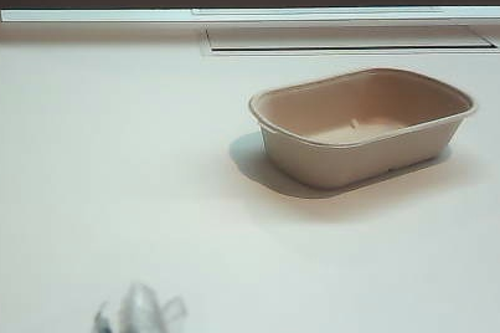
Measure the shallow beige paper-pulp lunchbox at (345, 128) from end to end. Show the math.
True size ~ 18.1 cm
Endpoints: (265, 146), (473, 102)
Size in pixels = sqrt((473 - 265)**2 + (146 - 102)**2) = 213 px
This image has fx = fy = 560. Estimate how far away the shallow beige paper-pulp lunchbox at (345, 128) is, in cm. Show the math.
Depth = focal length * true size / size in pixels = 560 * 18.1 / 213 = 47.6 cm
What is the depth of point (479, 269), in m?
0.357
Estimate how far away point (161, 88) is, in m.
0.624
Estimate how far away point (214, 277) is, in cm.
35.1
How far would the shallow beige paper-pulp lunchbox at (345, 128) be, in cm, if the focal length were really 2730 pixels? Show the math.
Depth = focal length * true size / size in pixels = 2730 * 18.1 / 213 = 232.0 cm
